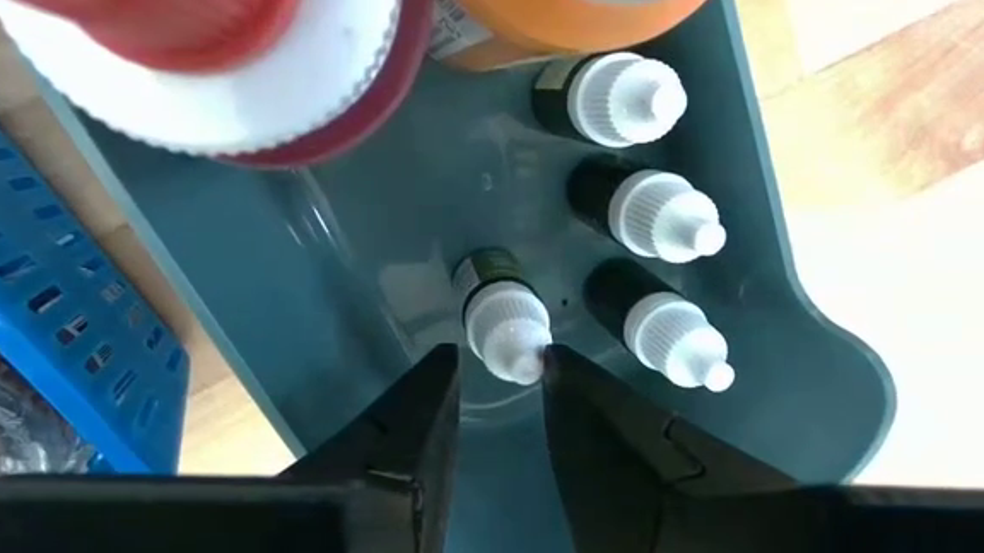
Operator: After releasing the orange bottle at pixel [561, 0], which way in the camera image should the wrist move to get to the red-lidded jar at pixel [221, 45], right or left?
Robot: Left.
Operator: If this photo were rotated 90 degrees counterclockwise, would the small dark bottle at pixel [491, 280] be below or above the red-lidded jar at pixel [221, 45]?
Robot: Above.
